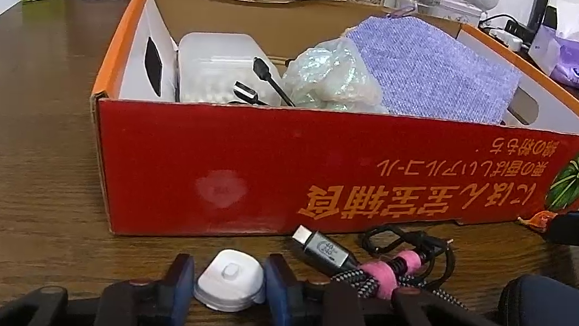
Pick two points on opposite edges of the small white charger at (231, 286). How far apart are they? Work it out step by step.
True size ~ 2.5 cm
Endpoints: (223, 312), (243, 252)
Apparent size = sqrt((243 - 223)**2 + (312 - 252)**2) = 63 px
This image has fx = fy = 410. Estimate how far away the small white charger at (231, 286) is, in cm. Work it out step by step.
Depth = focal length * true size / apparent size = 410 * 2.5 / 63 = 16.3 cm
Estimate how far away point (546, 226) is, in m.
0.196
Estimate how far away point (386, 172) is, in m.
0.176
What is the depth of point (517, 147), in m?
0.177
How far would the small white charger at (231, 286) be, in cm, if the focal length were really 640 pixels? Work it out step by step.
Depth = focal length * true size / apparent size = 640 * 2.5 / 63 = 25.4 cm
